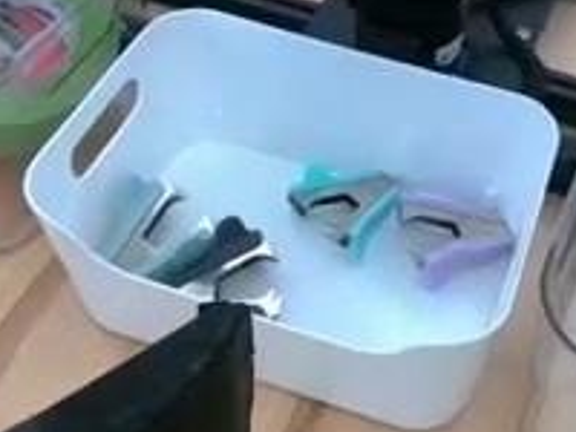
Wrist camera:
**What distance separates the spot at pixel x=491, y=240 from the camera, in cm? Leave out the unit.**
43.0

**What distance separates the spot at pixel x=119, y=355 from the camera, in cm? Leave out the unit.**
42.0

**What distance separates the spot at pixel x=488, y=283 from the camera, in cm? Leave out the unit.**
42.3

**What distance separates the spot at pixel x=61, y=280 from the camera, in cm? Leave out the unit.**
44.6

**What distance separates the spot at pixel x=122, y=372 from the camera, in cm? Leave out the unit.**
8.8

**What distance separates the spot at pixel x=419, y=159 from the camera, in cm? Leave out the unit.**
44.8

